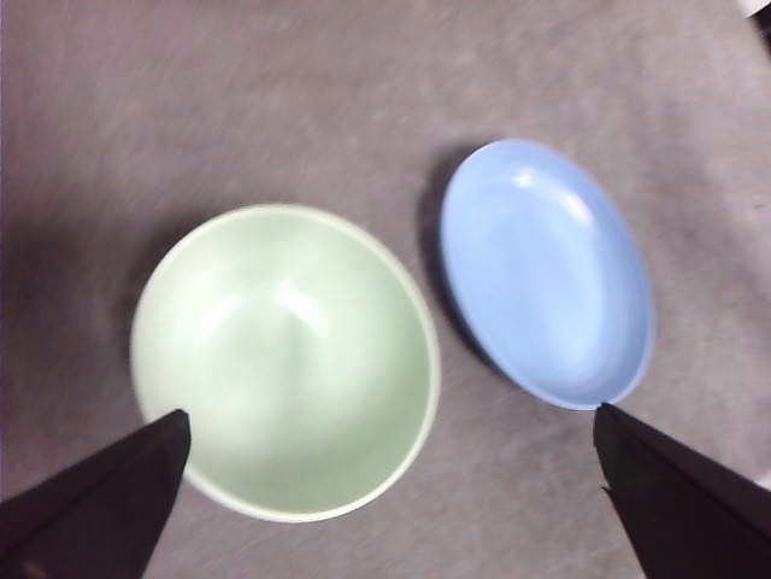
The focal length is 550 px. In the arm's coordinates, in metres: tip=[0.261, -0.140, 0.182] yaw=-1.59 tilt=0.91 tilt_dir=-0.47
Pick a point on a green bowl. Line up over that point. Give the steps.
Green bowl: pixel (282, 328)
Spot straight below the gripper: (222, 486)
Gap right in the image: about 0.020 m
Gap up in the image: about 0.079 m
Image right, in the arm's axes = (cos(yaw), sin(yaw)) = (cos(-1.59), sin(-1.59)) = (-0.019, -1.000)
Image up, in the arm's axes = (-sin(yaw), cos(yaw)) = (1.000, -0.019)
Move = gap right * image right + gap up * image up = 0.020 * (-0.019, -1.000) + 0.079 * (1.000, -0.019) = (0.079, -0.022) m
New position = tip + move = (0.261, -0.140) + (0.079, -0.022) = (0.340, -0.162) m
Distance to move = sqrt(0.079^2 + (-0.022)^2) = 0.082 m
Lined up before the move (within 0.02 m)? 0.082 >= 0.02, so no
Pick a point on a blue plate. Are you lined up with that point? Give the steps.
Blue plate: pixel (545, 268)
Spot straight below the gripper: (222, 486)
Gap right in the image: about 0.218 m
Gap up in the image: about 0.162 m
Image right, in the arm's axes = (cos(yaw), sin(yaw)) = (cos(-1.59), sin(-1.59)) = (-0.019, -1.000)
Image up, in the arm's axes = (-sin(yaw), cos(yaw)) = (1.000, -0.019)
Move = gap right * image right + gap up * image up = 0.218 * (-0.019, -1.000) + 0.162 * (1.000, -0.019) = (0.158, -0.221) m
New position = tip + move = (0.261, -0.140) + (0.158, -0.221) = (0.419, -0.361) m
Distance to move = sqrt(0.158^2 + (-0.221)^2) = 0.272 m
Lined up (within 0.02 m)? 0.272 >= 0.02, so no
